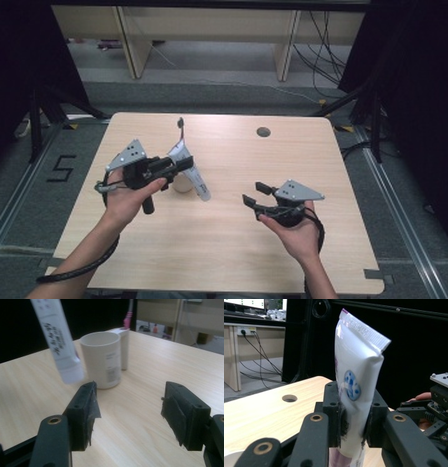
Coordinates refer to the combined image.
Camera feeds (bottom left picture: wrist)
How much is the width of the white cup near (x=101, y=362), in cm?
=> Somewhere near 6.7 centimeters.
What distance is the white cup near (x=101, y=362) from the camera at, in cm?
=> It's about 27.3 centimeters away.
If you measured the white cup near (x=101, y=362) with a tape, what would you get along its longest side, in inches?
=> It measures roughly 4.6 inches.
